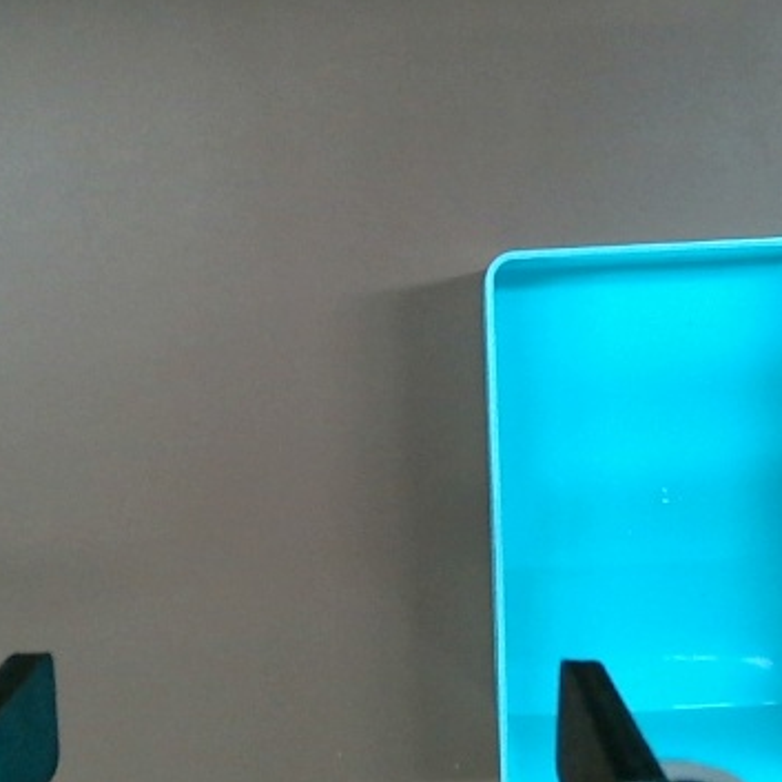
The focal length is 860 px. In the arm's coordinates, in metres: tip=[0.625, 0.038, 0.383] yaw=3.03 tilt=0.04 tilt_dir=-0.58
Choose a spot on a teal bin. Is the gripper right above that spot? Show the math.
Teal bin: pixel (723, 417)
Where the gripper would land: (369, 400)
Offset right in the picture: about 0.224 m
Offset up in the picture: about -0.014 m
Picture right, in the arm's axes = (cos(yaw), sin(yaw)) = (cos(3.03), sin(3.03)) = (-0.994, 0.111)
Picture up, in the arm's axes = (-sin(yaw), cos(yaw)) = (-0.111, -0.994)
Move = offset right * picture right + offset up * picture up = 0.224 * (-0.994, 0.111) + (-0.014) * (-0.111, -0.994) = (-0.221, 0.039) m
Target = tip + move = (0.625, 0.038) + (-0.221, 0.039) = (0.404, 0.077) m
Length of the move = sqrt((-0.221)^2 + 0.039^2) = 0.224 m
Lined up (within 0.02 m)? 0.224 >= 0.02, so no
